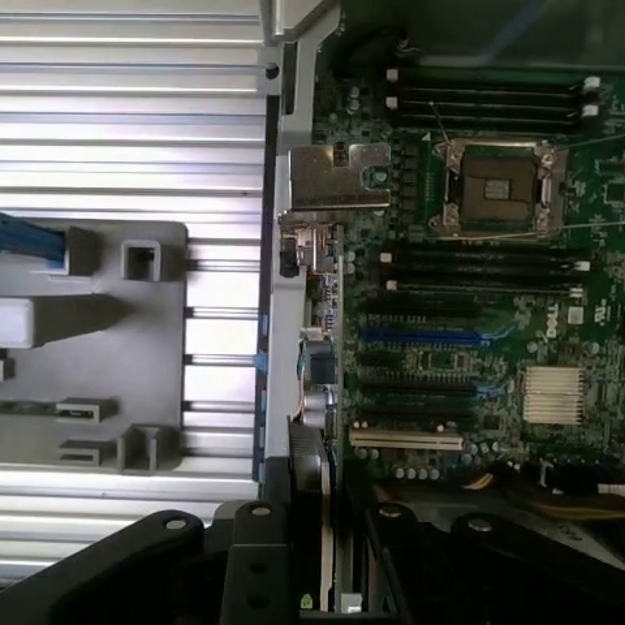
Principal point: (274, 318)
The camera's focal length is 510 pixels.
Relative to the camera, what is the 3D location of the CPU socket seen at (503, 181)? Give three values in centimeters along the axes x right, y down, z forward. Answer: 17.5, -10.5, 39.0
